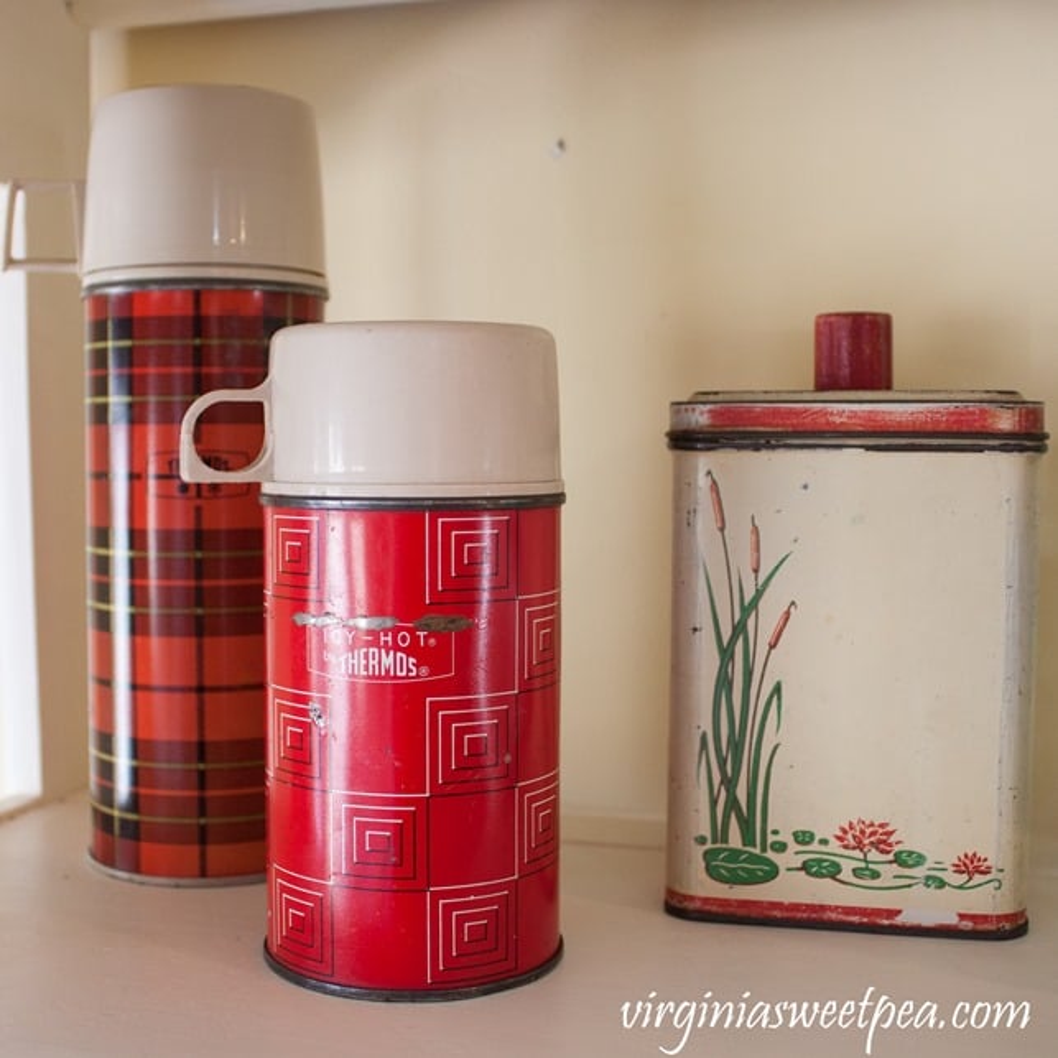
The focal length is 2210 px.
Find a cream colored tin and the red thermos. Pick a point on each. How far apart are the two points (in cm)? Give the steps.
Cream colored tin: pixel (854, 658), depth: about 68.4 cm
Red thermos: pixel (408, 654), depth: about 63.0 cm
Gap across the image: about 13.5 cm
Depth gap = 68.4 - 63.0 = 5.4 cm
Distance = sqrt(gap across the image^2 + depth gap^2) = sqrt(13.5^2 + 5.4^2) = 14.5 cm
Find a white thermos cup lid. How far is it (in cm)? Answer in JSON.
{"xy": [399, 413], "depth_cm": 62.4}
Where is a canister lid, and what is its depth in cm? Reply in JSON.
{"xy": [856, 405], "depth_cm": 67.6}
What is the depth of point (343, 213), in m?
0.844
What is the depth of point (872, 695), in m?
0.684
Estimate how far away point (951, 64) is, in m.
0.768
